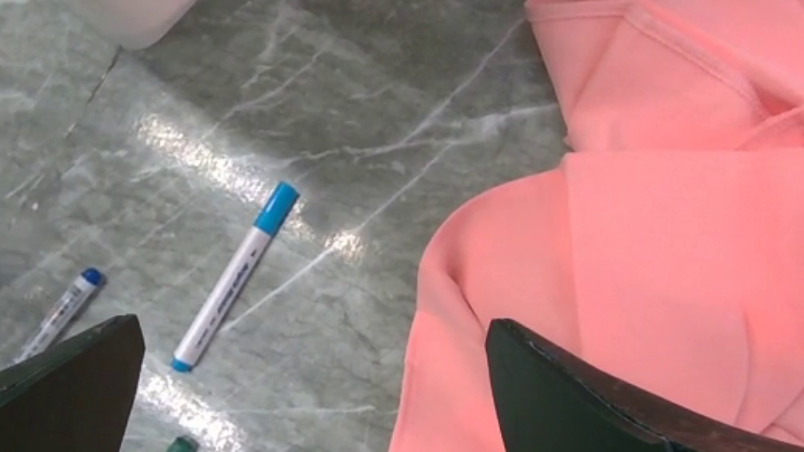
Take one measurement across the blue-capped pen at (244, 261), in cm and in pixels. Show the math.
Real span ≈ 12.2 cm
Opposite edges: (177, 370), (291, 186)
Span in the image = sqrt((291 - 177)^2 + (370 - 186)^2) = 216 px
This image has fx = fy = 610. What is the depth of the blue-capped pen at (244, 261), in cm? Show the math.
Depth = focal length * real span / span in the image = 610 * 12.2 / 216 = 34.5 cm
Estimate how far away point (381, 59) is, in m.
0.361
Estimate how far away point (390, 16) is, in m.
0.364
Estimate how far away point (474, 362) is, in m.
0.305
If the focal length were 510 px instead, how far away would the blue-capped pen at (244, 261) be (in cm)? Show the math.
Depth = focal length * real span / span in the image = 510 * 12.2 / 216 = 28.8 cm
